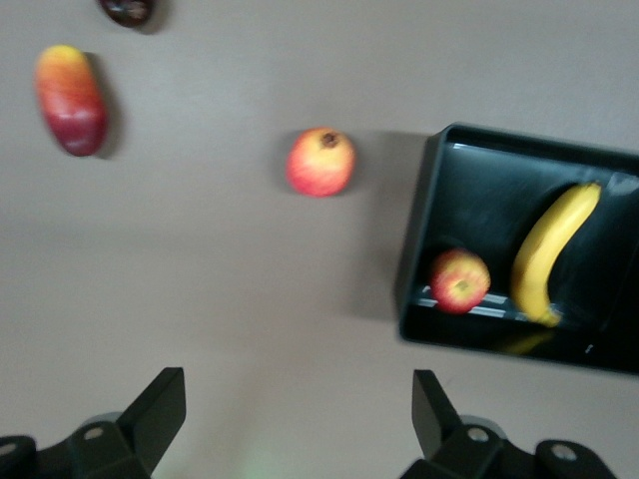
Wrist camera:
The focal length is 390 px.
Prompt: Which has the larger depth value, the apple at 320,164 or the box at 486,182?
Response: The box is deeper.

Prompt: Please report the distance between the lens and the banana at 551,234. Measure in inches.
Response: Somewhere near 18.1 in.

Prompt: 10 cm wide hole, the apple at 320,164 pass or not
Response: yes

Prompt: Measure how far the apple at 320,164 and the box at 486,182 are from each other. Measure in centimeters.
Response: Roughly 22.1 cm.

